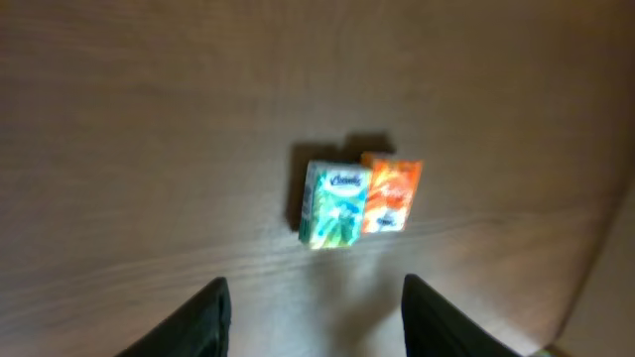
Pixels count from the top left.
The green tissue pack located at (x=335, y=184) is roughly 5.4 cm across.
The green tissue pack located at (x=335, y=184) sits 26.2 cm from the camera.
